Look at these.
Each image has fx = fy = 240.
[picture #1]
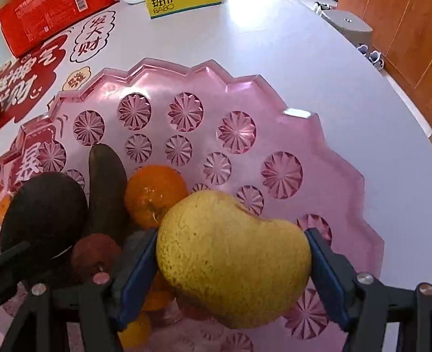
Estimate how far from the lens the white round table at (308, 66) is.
25.1 cm

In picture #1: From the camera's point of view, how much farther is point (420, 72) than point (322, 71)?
72.7 cm

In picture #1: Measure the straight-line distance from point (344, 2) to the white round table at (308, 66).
194.3 cm

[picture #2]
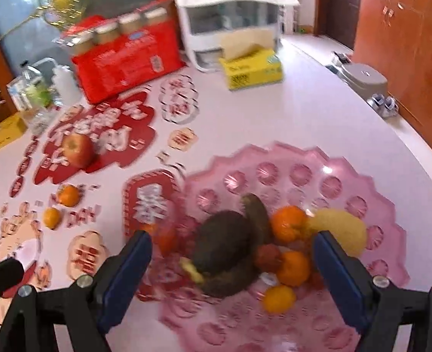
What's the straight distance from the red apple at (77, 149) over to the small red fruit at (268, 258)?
37.7 cm

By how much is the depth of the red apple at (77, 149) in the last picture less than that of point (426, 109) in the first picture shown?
64.5 cm

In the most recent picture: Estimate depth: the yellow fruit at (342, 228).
19.7 cm

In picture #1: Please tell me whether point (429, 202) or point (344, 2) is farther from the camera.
point (344, 2)

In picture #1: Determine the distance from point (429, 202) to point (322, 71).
19.7 cm

